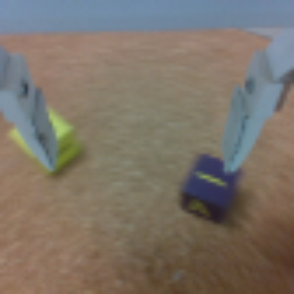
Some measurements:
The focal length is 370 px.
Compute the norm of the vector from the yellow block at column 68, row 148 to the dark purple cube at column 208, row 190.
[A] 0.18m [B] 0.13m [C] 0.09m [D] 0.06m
B
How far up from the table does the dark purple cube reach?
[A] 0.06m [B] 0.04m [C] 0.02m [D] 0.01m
B
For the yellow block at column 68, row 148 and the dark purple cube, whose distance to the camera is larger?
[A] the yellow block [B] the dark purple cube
A
